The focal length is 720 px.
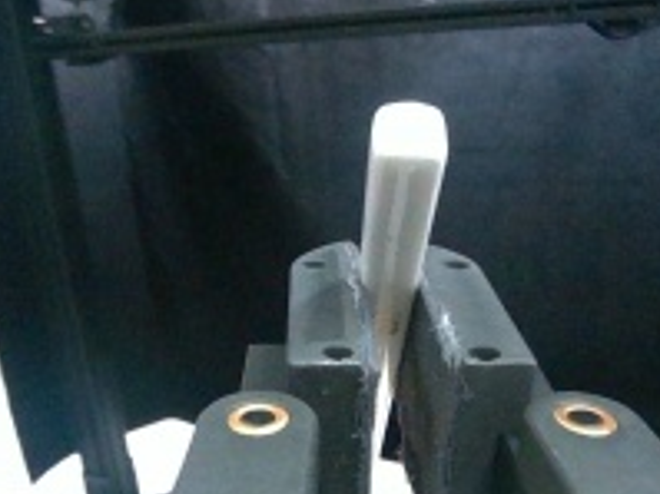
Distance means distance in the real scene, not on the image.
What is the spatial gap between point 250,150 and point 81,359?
0.538m

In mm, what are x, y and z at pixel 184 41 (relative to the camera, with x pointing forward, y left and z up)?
(1204, 242, 339)

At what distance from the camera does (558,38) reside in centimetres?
108.2

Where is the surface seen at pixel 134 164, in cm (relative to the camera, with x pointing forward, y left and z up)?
(143.0, 38.9, 16.3)

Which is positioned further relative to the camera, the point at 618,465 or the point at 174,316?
the point at 174,316

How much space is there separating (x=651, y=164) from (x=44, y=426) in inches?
47.73

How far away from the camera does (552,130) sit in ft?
3.695

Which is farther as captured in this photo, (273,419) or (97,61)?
(97,61)

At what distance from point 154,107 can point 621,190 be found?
33.00 inches

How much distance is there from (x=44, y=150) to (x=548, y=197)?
88.1 cm

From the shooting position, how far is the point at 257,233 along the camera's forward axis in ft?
4.527

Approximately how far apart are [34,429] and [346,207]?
772 millimetres

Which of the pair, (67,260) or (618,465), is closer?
(618,465)

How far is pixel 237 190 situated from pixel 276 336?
0.989 feet

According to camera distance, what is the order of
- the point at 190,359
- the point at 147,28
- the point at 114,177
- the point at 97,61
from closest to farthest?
the point at 147,28
the point at 97,61
the point at 114,177
the point at 190,359

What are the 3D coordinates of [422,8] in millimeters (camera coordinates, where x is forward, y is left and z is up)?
(1051, -132, 340)

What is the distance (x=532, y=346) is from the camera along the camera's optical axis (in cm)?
123.1

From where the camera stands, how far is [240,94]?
51.09 inches

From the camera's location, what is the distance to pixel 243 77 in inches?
50.57

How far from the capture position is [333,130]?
1.256 metres

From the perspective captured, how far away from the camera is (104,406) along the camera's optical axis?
146.3 centimetres

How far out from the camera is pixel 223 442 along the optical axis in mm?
69

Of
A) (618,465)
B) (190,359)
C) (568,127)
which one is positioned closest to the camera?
(618,465)
